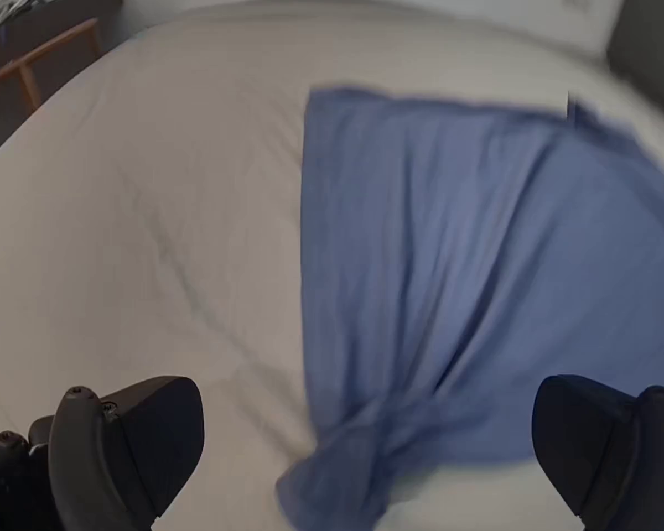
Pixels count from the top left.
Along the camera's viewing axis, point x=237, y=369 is 0.197 m out.
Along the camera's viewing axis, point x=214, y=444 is 0.169 m out.
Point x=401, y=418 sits 0.182 m from the camera.
